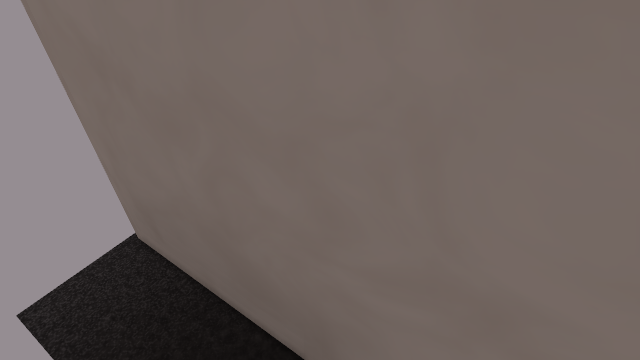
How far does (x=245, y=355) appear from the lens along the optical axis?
63.94 inches

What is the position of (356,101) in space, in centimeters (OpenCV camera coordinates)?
(7.0, -15.0, 67.3)

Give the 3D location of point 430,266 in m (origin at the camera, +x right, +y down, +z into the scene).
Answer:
(0.252, 0.197, 0.801)

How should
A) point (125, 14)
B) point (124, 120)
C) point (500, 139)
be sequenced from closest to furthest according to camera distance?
point (500, 139)
point (125, 14)
point (124, 120)

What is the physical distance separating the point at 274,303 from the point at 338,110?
1017 mm

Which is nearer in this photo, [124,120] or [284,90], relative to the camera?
[284,90]

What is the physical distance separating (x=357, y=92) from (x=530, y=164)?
0.314 meters

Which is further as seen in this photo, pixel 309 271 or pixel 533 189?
pixel 309 271

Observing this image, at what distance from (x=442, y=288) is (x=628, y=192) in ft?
1.404

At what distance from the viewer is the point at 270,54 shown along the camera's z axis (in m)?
0.734

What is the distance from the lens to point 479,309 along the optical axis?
0.785 m

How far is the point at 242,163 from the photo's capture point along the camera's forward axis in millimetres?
1022

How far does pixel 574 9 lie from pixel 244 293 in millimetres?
1526

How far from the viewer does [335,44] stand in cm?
63.2

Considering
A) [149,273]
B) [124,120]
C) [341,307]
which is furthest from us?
[149,273]

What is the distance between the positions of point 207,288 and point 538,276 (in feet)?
5.398

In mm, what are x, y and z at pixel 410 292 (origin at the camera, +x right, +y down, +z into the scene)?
(230, 286, 895)

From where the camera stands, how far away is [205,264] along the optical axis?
66.68 inches

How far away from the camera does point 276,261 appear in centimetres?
123.8

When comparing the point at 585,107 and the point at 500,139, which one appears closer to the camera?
the point at 585,107

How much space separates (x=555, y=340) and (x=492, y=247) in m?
0.244

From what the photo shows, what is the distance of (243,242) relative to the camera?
1310mm

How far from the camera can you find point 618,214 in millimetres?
514
